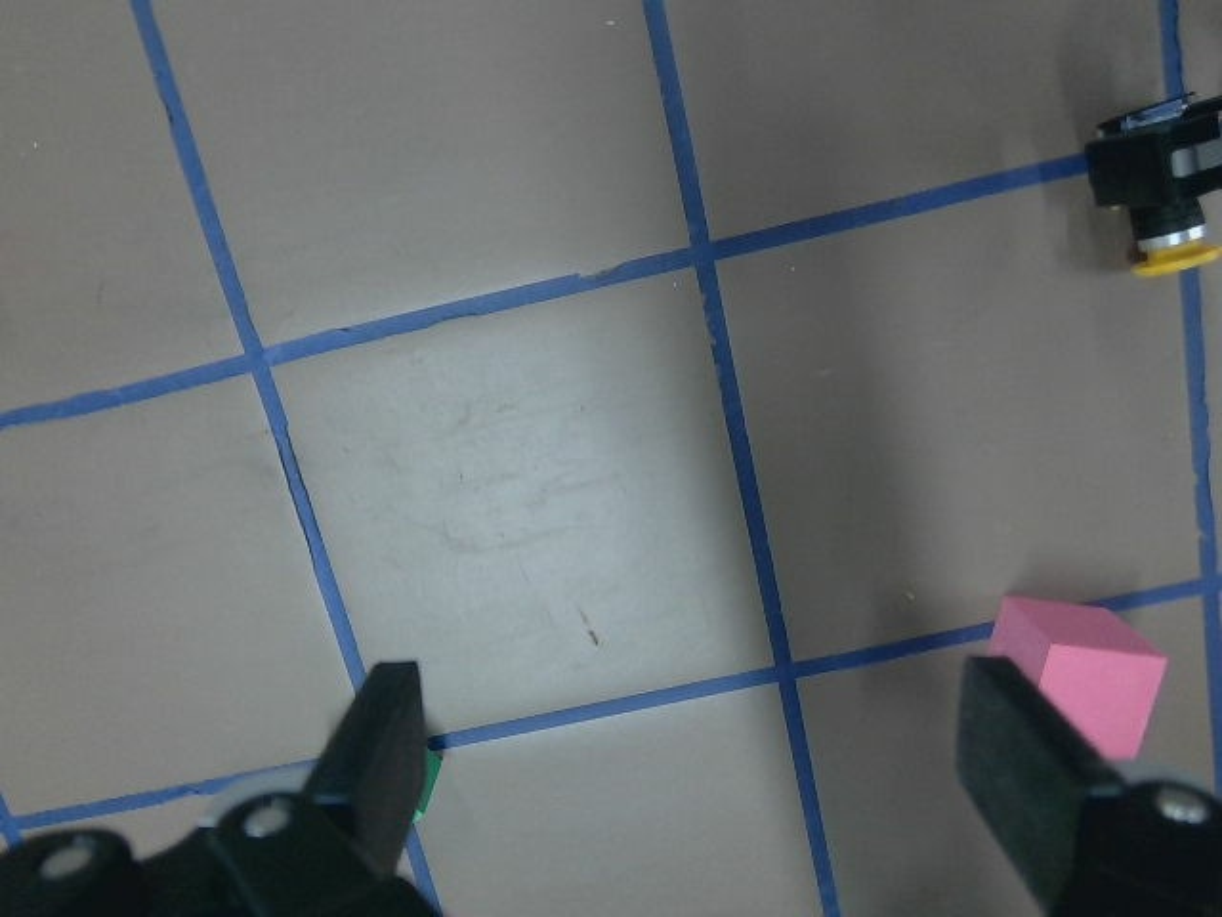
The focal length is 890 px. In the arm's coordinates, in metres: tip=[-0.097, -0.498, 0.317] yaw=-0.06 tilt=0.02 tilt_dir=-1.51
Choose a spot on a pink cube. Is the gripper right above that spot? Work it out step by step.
Pink cube: at (1089, 660)
Spot straight below the gripper: (660, 391)
Offset right in the image ≈ 0.207 m
Offset up in the image ≈ -0.127 m
Image right, in the arm's axes = (cos(yaw), sin(yaw)) = (cos(-0.06), sin(-0.06)) = (0.998, -0.060)
Image up, in the arm's axes = (-sin(yaw), cos(yaw)) = (0.060, 0.998)
Move = offset right * image right + offset up * image up = 0.207 * (0.998, -0.060) + (-0.127) * (0.060, 0.998) = (0.199, -0.139) m
Goal = tip + move = (-0.097, -0.498) + (0.199, -0.139) = (0.102, -0.637) m
Length of the move = sqrt(0.199^2 + (-0.139)^2) = 0.243 m
Lined up (within 0.02 m)? 0.243 >= 0.02, so no
